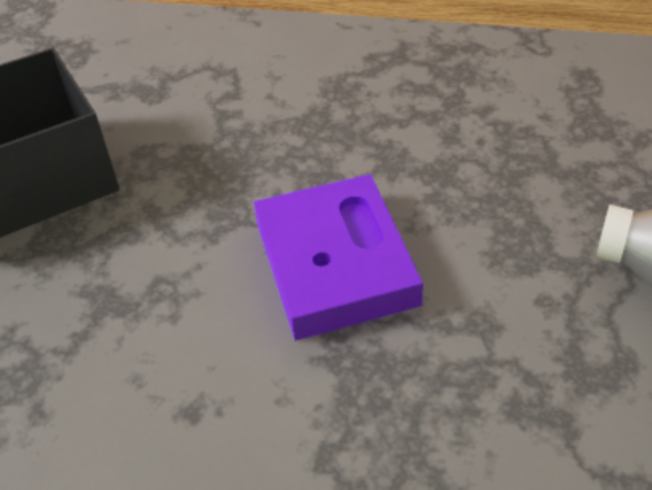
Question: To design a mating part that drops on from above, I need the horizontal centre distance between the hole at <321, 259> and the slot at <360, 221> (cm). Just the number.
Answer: 3.5

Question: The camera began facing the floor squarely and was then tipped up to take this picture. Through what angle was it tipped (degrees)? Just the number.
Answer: 43

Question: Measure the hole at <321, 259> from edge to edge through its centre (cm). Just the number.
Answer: 1.0

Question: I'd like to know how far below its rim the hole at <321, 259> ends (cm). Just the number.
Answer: 0.8

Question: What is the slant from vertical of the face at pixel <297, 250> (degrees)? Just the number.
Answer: 90

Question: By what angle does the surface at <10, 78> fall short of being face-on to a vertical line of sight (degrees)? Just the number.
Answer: 90

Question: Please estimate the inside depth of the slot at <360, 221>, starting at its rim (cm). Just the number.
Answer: 0.6

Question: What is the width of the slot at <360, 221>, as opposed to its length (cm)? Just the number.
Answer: 1.8

